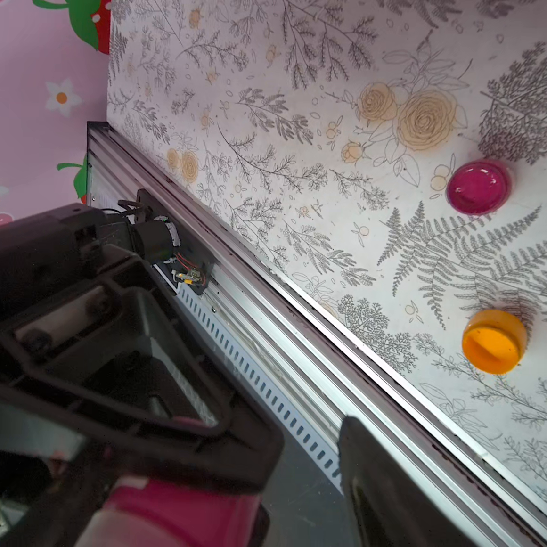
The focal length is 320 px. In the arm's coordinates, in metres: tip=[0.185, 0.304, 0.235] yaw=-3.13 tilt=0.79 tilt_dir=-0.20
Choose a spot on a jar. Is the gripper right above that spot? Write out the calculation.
Jar: at (189, 513)
Spot straight below the gripper: (436, 260)
Gap right in the picture ≈ 0.011 m, after correcting for the viewing angle (in raw pixels, the point is left of the landing spot)
Gap up in the picture ≈ 0.007 m, after correcting for the viewing angle (in raw pixels, the point is below the landing spot)
Picture right, in the arm's axes = (cos(yaw), sin(yaw)) = (cos(-3.13), sin(-3.13)) = (-1.000, -0.012)
Picture up, in the arm's axes = (-sin(yaw), cos(yaw)) = (0.012, -1.000)
Move = gap right * picture right + gap up * picture up = 0.011 * (-1.000, -0.012) + 0.007 * (0.012, -1.000) = (-0.011, -0.007) m
Target = tip + move = (0.185, 0.304) + (-0.011, -0.007) = (0.174, 0.297) m
Distance to move = sqrt((-0.011)^2 + (-0.007)^2) = 0.013 m
Lined up (within 0.02 m)? 0.013 < 0.02, so yes
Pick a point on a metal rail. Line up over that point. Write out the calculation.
Metal rail: at (297, 325)
Spot straight below the gripper: (436, 260)
Gap right in the picture ≈ -0.125 m
Gap up in the picture ≈ -0.106 m
Picture right, in the arm's axes = (cos(yaw), sin(yaw)) = (cos(-3.13), sin(-3.13)) = (-1.000, -0.012)
Picture up, in the arm's axes = (-sin(yaw), cos(yaw)) = (0.012, -1.000)
Move = gap right * picture right + gap up * picture up = -0.125 * (-1.000, -0.012) + (-0.106) * (0.012, -1.000) = (0.124, 0.107) m
Target = tip + move = (0.185, 0.304) + (0.124, 0.107) = (0.309, 0.411) m
Distance to move = sqrt(0.124^2 + 0.107^2) = 0.164 m
Lined up already (within 0.02 m)? 0.164 >= 0.02, so no
